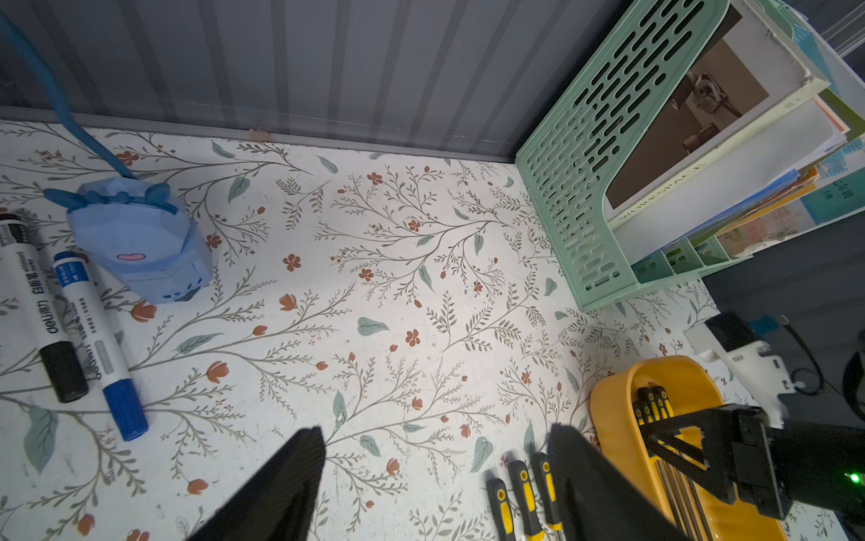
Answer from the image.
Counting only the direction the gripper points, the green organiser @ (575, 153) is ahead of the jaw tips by 35.3 cm.
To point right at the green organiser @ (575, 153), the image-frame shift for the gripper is up.
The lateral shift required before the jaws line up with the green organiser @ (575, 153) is 18.6 cm right.
